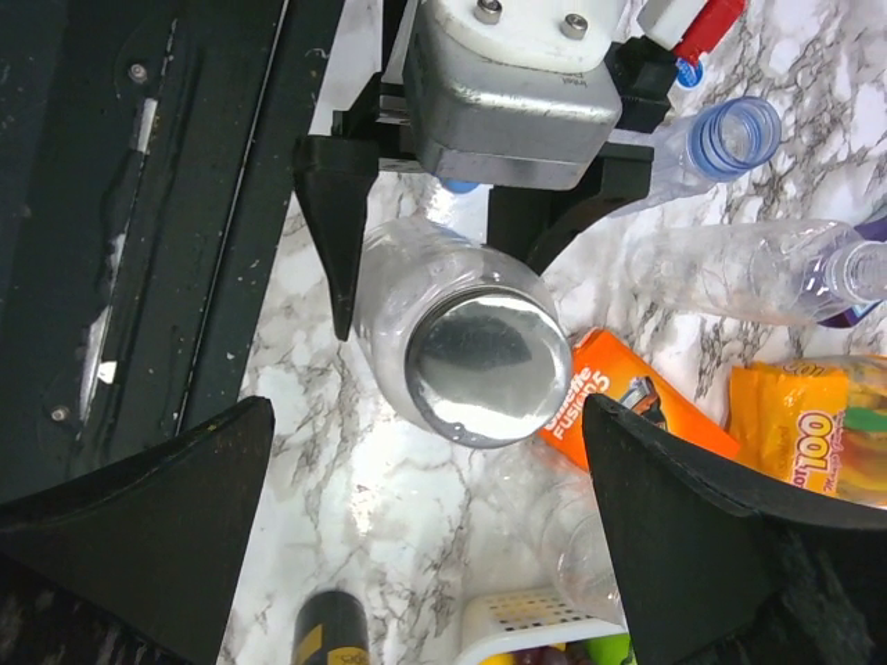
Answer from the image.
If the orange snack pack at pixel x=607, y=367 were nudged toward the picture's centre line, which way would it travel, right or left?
Left.
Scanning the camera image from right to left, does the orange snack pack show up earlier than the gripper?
Yes.
